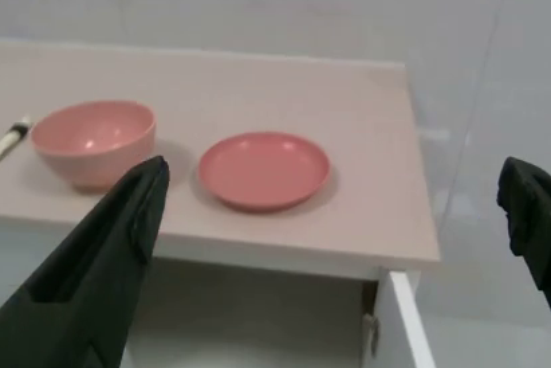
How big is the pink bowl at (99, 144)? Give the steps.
Real size ≈ 14.4 cm
Edge pixels: (34, 144), (153, 144)
Apparent size = 153 - 34 = 119 px
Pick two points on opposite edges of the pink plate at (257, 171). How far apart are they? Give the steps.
Real size ≈ 16.6 cm
Edge pixels: (199, 171), (329, 171)
Apparent size = 329 - 199 = 130 px
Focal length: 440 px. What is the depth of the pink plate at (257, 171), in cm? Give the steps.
Distance = focal length · real size / apparent size = 440 · 16.6 / 130 = 56.2 cm
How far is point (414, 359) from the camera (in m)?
0.389
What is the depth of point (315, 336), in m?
0.786
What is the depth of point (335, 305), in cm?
83.6
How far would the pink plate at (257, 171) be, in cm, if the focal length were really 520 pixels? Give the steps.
Distance = focal length · real size / apparent size = 520 · 16.6 / 130 = 66.4 cm
